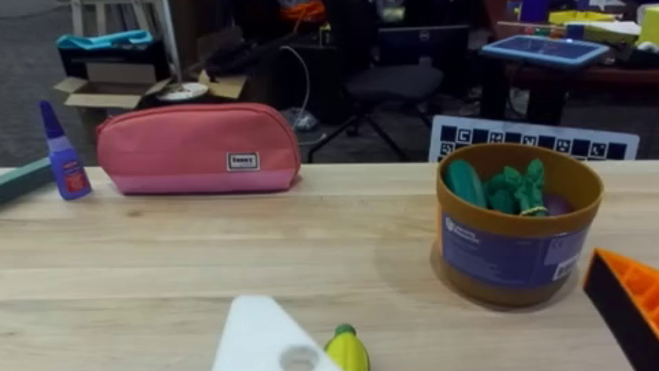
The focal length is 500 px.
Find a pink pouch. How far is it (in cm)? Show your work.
Position in the image: (197, 149)
Edges: (97, 152), (297, 146)
Apparent size = √((297 − 97)² + (152 − 146)²) = 200 px
Actual size ≈ 24.2 cm
Depth = focal length × actual size / apparent size = 500 × 24.2 / 200 = 60.5 cm
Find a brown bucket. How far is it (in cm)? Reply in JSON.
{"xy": [516, 229], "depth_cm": 37.5}
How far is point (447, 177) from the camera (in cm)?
44.5
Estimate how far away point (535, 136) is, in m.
1.594
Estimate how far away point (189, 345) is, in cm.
39.6
